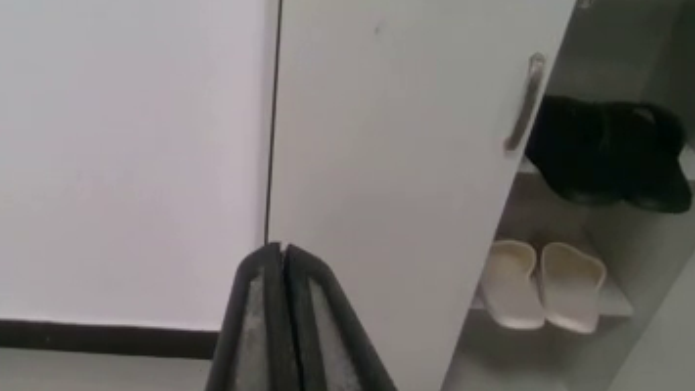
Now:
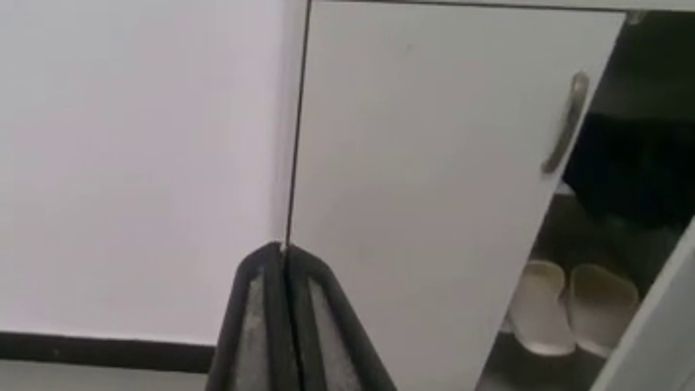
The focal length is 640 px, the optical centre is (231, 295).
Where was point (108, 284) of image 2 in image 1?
[99, 271]
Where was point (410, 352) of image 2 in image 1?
[387, 327]
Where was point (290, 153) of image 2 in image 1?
[268, 133]
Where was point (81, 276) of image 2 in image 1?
[72, 263]
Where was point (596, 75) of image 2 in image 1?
[551, 56]
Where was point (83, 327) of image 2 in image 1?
[74, 314]
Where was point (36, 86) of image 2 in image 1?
[26, 77]
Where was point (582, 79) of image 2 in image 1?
[539, 60]
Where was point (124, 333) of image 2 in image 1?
[114, 319]
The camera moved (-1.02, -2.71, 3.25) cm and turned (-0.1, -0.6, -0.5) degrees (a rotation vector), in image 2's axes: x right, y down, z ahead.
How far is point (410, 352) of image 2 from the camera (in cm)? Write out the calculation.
Same point in image 1: (387, 327)
Lens distortion: small
With the camera's turn undone = (387, 327) rotated by (0.1, 0.6, 0.5) degrees = (394, 327)
Parallax in y = 327 - 352 = -25 px
Pixels from centre = 327 - 295 = 32 px
Depth = (focal length * move down - pixels from centre * move ahead) / parallax = (640 * (-2.71) - 32 * 3.25) / (-25) = (-1734.4 - 104) / (-25) = -1838.4 / (-25) = 73.5 cm
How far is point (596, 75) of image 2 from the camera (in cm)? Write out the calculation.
Same point in image 1: (551, 56)
Lens distortion: small
With the camera's turn undone = (551, 56) rotated by (0.1, 0.6, 0.5) degrees = (562, 56)
Parallax in x = 562 - 596 = -34 px
Pixels from centre = 562 - 231 = 331 px
Depth = (focal length * move right - pixels from centre * move ahead) / parallax = (640 * (-1.02) - 331 * 3.25) / (-34) = (-652.8 - 1075.75) / (-34) = -1728.55 / (-34) = 50.8 cm
